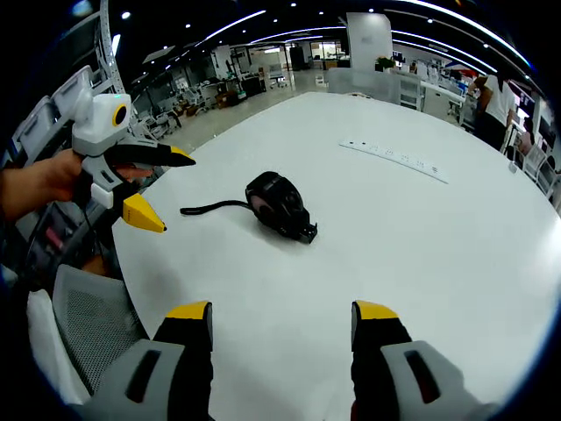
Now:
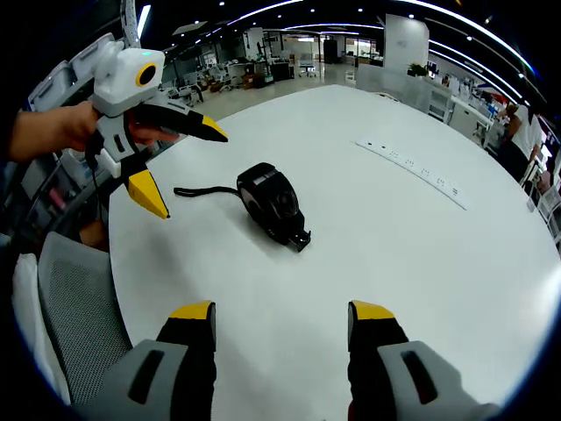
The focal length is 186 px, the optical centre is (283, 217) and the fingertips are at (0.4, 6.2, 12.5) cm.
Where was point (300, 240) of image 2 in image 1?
[309, 233]
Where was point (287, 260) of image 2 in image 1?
[299, 254]
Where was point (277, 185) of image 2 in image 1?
[284, 187]
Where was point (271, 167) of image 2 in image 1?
[275, 174]
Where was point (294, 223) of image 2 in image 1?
[301, 219]
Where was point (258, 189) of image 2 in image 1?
[268, 193]
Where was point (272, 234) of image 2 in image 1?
[283, 232]
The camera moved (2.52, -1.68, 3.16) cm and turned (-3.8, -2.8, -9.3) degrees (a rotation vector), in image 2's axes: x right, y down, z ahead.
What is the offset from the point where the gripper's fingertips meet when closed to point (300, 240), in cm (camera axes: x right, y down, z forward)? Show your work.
In image 1: (309, 233)
Lens distortion: small
Without the rotation = (309, 233) rotated by (3.8, 2.8, 9.3) degrees = (316, 225)
Parallax in x = 316 - 300 = 16 px
Pixels from centre = 316 - 283 = 33 px
Depth = (focal length · move right - pixels from centre · move ahead) / parallax = (186 · 2.52 - 33 · 3.16) / 16 = (468.72 - 104.28) / 16 = 364.44 / 16 = 22.8 cm
Right of the camera = (x - centre x) · depth / focal length = (300 - 283) · 22.8 / 186 = 2.1 cm
Down from the camera = (y - centre y) · depth / focal length = (240 - 217) · 22.8 / 186 = 2.8 cm
Offset = (right, down, depth) - fingertips = (2.1, 2.8, 22.8) - (0.4, 6.2, 12.5) = (1.7, -3.4, 10.3) cm
Would the fingertips close on that exact spot? no
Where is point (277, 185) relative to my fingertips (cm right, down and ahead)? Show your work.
In image 1: (284, 187)
Lens distortion: small
Without the rotation = (284, 187) rotated by (3.8, 2.8, 9.3) degrees = (299, 175)
Parallax in x = 299 - 277 = 22 px
Pixels from centre = 299 - 283 = 16 px
Depth = (focal length · move right - pixels from centre · move ahead) / parallax = (186 · 2.52 - 16 · 3.16) / 22 = (468.72 - 50.56) / 22 = 418.16 / 22 = 19.0 cm
Right of the camera = (x - centre x) · depth / focal length = (277 - 283) · 19.0 / 186 = -0.6 cm
Down from the camera = (y - centre y) · depth / focal length = (185 - 217) · 19.0 / 186 = -3.3 cm
Offset = (right, down, depth) - fingertips = (-0.6, -3.3, 19.0) - (0.4, 6.2, 12.5) = (-1.0, -9.5, 6.5) cm
Would the fingertips close on that exact spot? no
